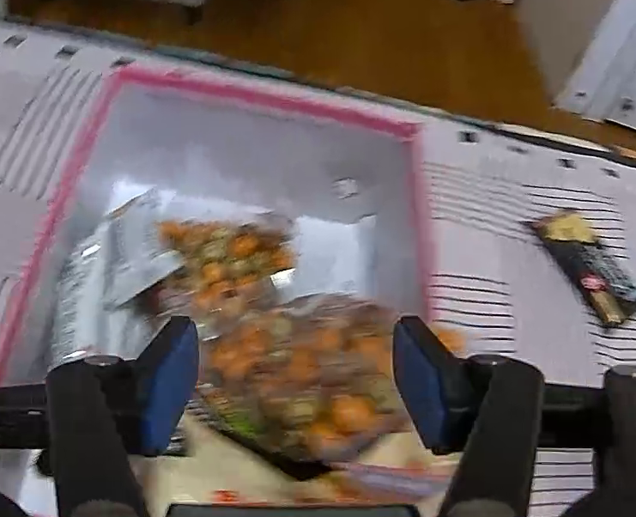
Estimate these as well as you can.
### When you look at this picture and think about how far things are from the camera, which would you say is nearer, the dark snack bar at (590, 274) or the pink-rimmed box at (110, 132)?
pink-rimmed box

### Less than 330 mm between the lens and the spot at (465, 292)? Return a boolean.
False

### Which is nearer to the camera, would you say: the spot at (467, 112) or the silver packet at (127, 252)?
silver packet at (127, 252)

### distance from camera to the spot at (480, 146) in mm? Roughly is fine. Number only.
586

